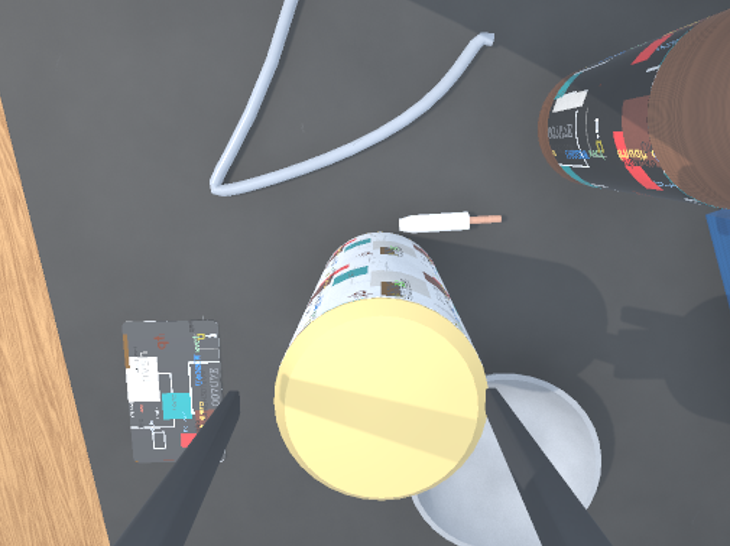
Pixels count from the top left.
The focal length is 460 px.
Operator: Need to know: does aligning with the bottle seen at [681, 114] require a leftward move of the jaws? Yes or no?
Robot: no
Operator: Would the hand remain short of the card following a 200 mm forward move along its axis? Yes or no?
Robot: no
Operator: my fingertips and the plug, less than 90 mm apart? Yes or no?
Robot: no
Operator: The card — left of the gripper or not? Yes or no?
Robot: yes
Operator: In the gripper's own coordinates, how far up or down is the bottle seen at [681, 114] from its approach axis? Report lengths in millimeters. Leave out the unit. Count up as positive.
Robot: 78
